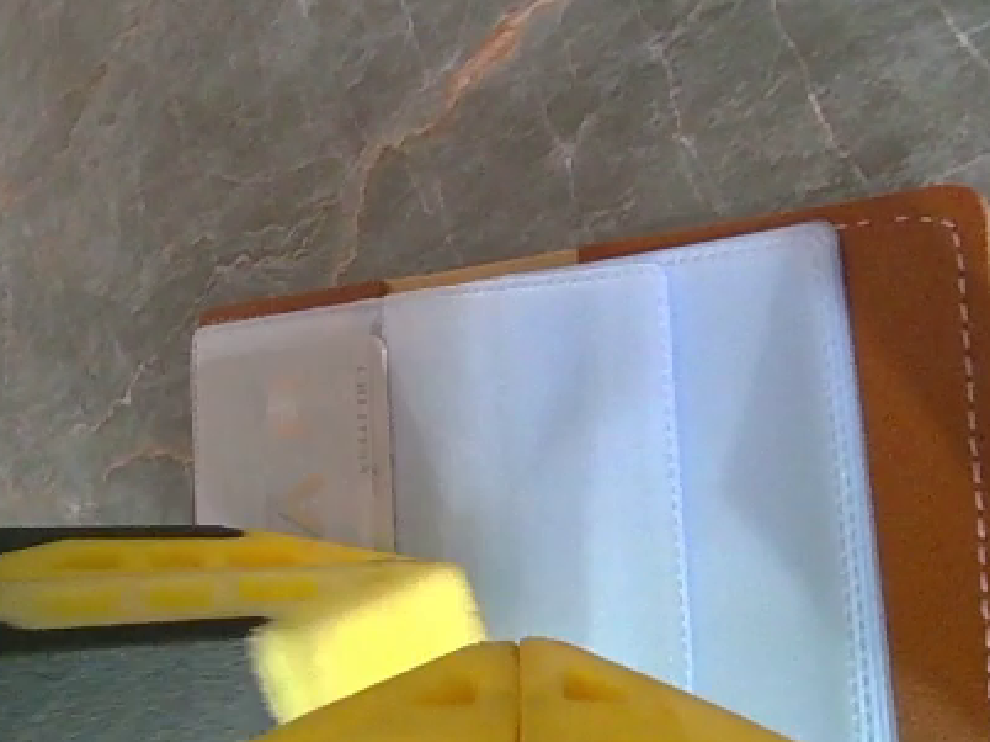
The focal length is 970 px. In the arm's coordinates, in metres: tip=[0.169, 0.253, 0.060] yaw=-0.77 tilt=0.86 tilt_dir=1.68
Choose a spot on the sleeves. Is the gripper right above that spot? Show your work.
Sleeves: pixel (614, 459)
Going straight down, the gripper lands at: (730, 616)
Error right in the image ≈ -0.017 m
Error up in the image ≈ 0.019 m
Image right, in the arm's axes = (cos(yaw), sin(yaw)) = (cos(-0.77), sin(-0.77)) = (0.718, -0.696)
Image up, in the arm's axes = (-sin(yaw), cos(yaw)) = (0.696, 0.718)
Move = error right · image right + error up · image up = -0.017 · (0.718, -0.696) + 0.019 · (0.696, 0.718) = (0.001, 0.025) m
New position = tip + move = (0.169, 0.253) + (0.001, 0.025) = (0.170, 0.278) m
Length of the move = √(0.001² + 0.025²) = 0.025 m
Lined up (within 0.02 m)? 0.025 ≥ 0.02, so no
